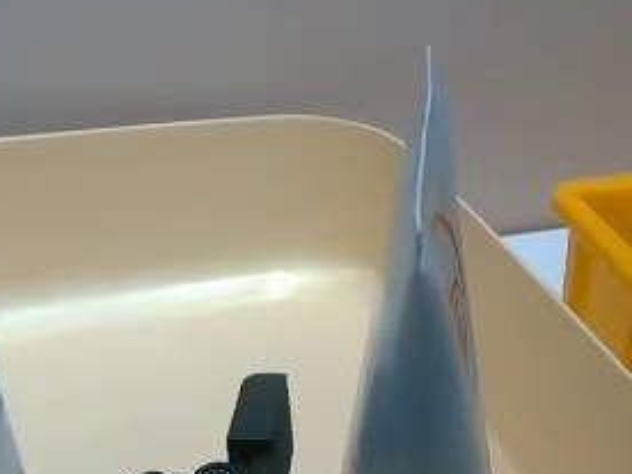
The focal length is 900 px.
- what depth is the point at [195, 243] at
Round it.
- About 41 centimetres.
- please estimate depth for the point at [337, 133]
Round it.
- About 40 centimetres.
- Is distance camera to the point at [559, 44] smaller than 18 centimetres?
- No.
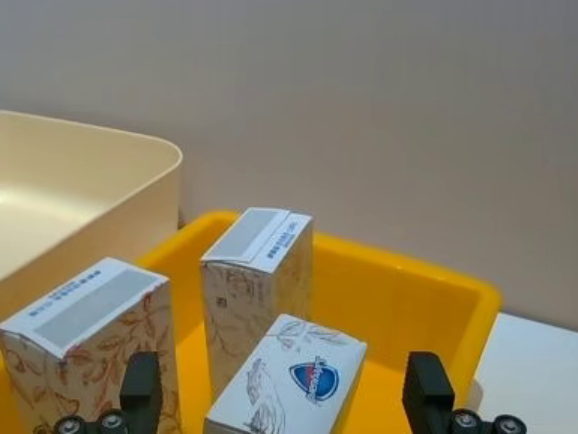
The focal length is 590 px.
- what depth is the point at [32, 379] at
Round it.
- About 20 centimetres.
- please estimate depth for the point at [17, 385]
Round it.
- About 21 centimetres.
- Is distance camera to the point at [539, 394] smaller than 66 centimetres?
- Yes.
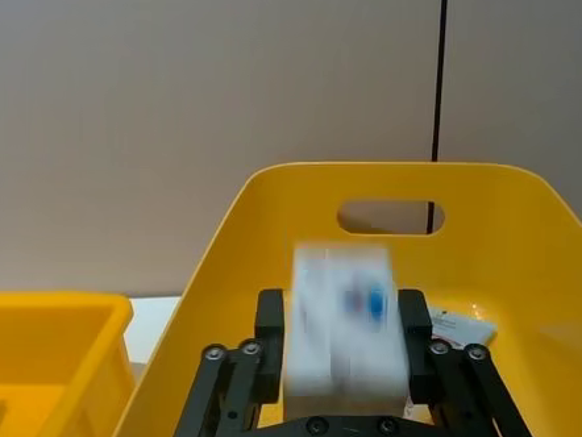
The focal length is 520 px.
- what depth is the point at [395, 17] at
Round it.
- About 34 centimetres.
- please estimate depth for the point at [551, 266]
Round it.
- About 31 centimetres.
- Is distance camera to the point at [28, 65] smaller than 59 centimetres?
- Yes.
